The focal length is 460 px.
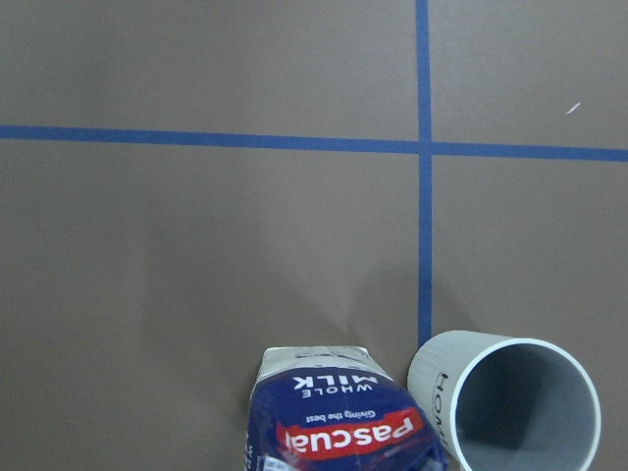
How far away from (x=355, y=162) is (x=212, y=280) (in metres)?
0.144

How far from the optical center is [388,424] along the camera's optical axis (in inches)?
7.77

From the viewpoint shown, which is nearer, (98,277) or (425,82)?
(98,277)

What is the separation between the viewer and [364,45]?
1.236 ft

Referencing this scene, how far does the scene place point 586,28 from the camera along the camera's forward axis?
0.392 meters

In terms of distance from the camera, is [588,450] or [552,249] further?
[552,249]

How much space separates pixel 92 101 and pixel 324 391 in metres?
0.289

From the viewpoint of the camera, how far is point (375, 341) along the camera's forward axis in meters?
0.347

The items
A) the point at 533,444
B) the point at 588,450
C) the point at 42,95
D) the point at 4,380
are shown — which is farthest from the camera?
the point at 42,95

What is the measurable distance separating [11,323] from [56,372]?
1.91 inches

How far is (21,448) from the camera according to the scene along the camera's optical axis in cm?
32.0

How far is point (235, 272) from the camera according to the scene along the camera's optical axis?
34.6 cm

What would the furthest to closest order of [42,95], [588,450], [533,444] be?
1. [42,95]
2. [533,444]
3. [588,450]

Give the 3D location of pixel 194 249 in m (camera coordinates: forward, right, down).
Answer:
(0.346, -0.091, 0.009)

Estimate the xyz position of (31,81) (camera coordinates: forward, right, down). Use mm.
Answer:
(355, -221, -122)

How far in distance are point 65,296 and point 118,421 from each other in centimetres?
9.8

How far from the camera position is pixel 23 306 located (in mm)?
331

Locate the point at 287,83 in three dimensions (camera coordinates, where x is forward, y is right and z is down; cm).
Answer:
(36.9, -2.2, -12.5)

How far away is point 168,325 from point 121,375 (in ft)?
0.158

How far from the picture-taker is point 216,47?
0.369 meters

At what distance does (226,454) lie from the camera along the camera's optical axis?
1.078ft

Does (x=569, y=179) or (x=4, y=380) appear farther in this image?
(x=569, y=179)

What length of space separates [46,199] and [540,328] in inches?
15.44
